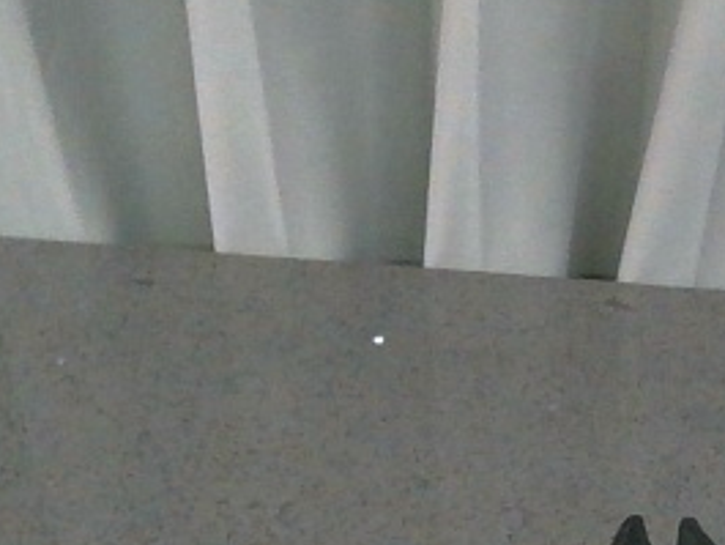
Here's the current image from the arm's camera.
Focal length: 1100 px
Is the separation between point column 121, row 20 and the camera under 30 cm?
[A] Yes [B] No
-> [B]
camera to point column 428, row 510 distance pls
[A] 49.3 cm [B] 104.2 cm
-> [A]
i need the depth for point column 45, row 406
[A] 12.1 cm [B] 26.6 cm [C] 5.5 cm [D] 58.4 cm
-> [D]
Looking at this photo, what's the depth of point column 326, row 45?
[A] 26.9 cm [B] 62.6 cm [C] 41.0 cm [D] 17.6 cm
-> [B]
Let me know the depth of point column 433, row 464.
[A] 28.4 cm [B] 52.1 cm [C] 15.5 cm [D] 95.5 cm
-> [B]
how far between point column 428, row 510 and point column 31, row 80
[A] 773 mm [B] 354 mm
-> [B]
